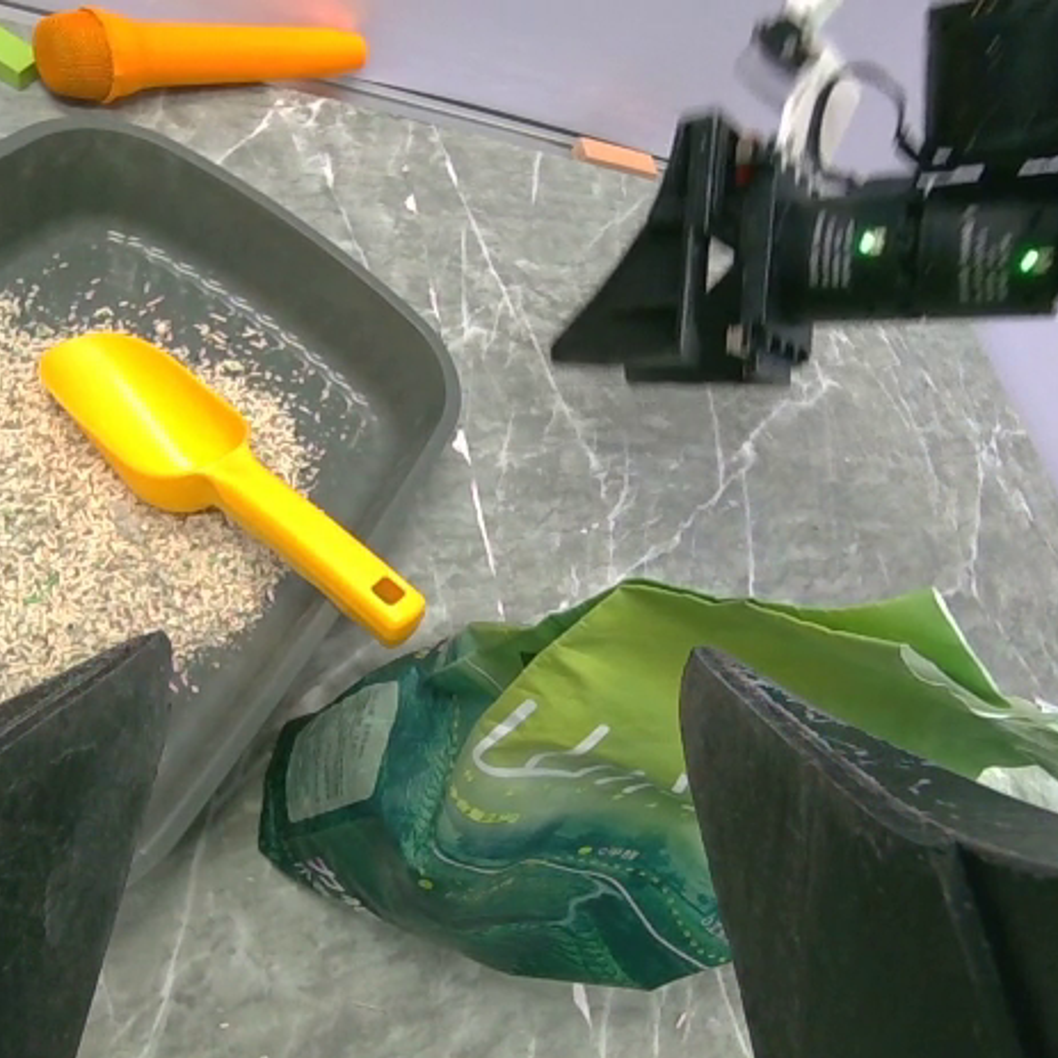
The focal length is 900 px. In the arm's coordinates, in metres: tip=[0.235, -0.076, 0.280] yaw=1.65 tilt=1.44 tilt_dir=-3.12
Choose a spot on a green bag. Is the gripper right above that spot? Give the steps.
Green bag: at (490, 798)
Where the gripper would land: (172, 910)
Error right in the picture ≈ 0.065 m
Error up in the picture ≈ 0.013 m
Picture right, in the arm's axes = (cos(yaw), sin(yaw)) = (cos(1.65), sin(1.65)) = (-0.079, 0.997)
Picture up, in the arm's axes = (-sin(yaw), cos(yaw)) = (-0.997, -0.079)
Move = error right · picture right + error up · picture up = 0.065 · (-0.079, 0.997) + 0.013 · (-0.997, -0.079) = (-0.018, 0.064) m
Target = tip + move = (0.235, -0.076) + (-0.018, 0.064) = (0.217, -0.012) m
Length of the move = √((-0.018)² + 0.064²) = 0.066 m
Lined up (within 0.02 m)? 0.066 ≥ 0.02, so no
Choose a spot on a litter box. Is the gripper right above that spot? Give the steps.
Litter box: at (99, 211)
Where the gripper would land: (172, 910)
Error right in the picture ≈ -0.104 m
Error up in the picture ≈ 0.351 m
Picture right, in the arm's axes = (cos(yaw), sin(yaw)) = (cos(1.65), sin(1.65)) = (-0.079, 0.997)
Picture up, in the arm's axes = (-sin(yaw), cos(yaw)) = (-0.997, -0.079)
Move = error right · picture right + error up · picture up = -0.104 · (-0.079, 0.997) + 0.351 · (-0.997, -0.079) = (-0.342, -0.131) m
Target = tip + move = (0.235, -0.076) + (-0.342, -0.131) = (-0.107, -0.207) m
Length of the move = √((-0.342)² + (-0.131)²) = 0.366 m
Lined up (within 0.02 m)? 0.366 ≥ 0.02, so no
